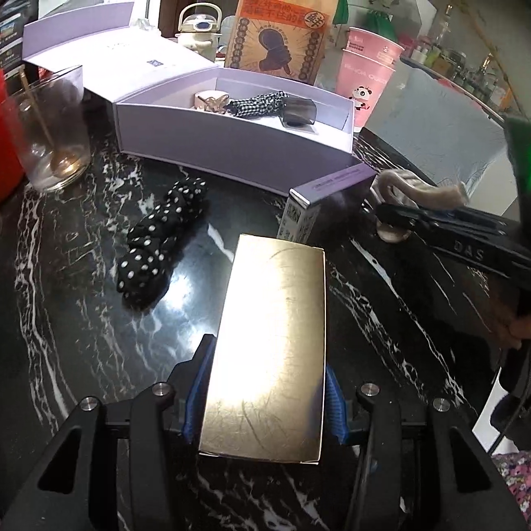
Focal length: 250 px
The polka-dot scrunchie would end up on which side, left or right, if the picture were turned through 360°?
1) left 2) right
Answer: 1
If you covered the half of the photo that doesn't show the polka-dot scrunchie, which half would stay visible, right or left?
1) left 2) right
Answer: 1
